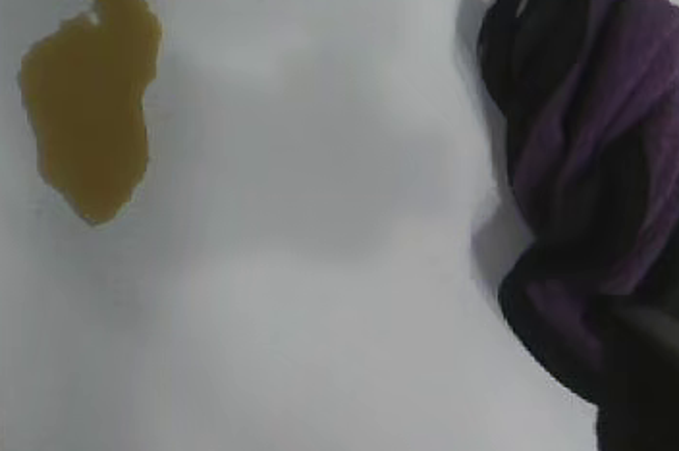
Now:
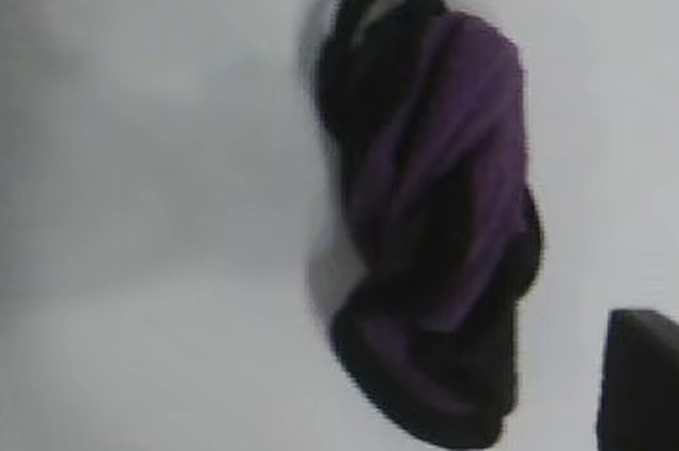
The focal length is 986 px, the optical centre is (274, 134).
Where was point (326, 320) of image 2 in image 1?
[493, 288]
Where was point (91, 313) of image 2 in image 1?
[260, 273]
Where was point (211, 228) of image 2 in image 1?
[374, 194]
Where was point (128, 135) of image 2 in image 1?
[293, 105]
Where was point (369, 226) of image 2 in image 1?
[535, 193]
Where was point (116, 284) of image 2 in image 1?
[283, 247]
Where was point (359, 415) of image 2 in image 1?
[522, 377]
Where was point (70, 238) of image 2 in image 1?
[239, 202]
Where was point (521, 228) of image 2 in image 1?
out of view
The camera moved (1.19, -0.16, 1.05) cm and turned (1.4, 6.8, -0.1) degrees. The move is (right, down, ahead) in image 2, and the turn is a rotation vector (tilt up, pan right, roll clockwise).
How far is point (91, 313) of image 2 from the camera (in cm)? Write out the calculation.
In image 1: (260, 273)
Lens distortion: small
Corrected for the turn = (260, 273) rotated by (-1.4, -6.8, 0.1) degrees = (142, 299)
Disparity in x = 142 - 91 = 51 px
Pixels from centre = 142 - 274 = -132 px
Depth = (focal length * move right - pixels from centre * move ahead) / disparity = (986 * 1.19 - (-132) * 1.05) / 51 = (1173.34 - (-138.6)) / 51 = 1311.94 / 51 = 25.7 cm
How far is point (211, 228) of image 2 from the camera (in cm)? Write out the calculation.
In image 1: (374, 194)
Lens distortion: small
Corrected for the turn = (374, 194) rotated by (-1.4, -6.8, 0.1) degrees = (257, 218)
Disparity in x = 257 - 211 = 46 px
Pixels from centre = 257 - 274 = -17 px
Depth = (focal length * move right - pixels from centre * move ahead) / disparity = (986 * 1.19 - (-17) * 1.05) / 46 = (1173.34 - (-17.85)) / 46 = 1191.19 / 46 = 25.9 cm
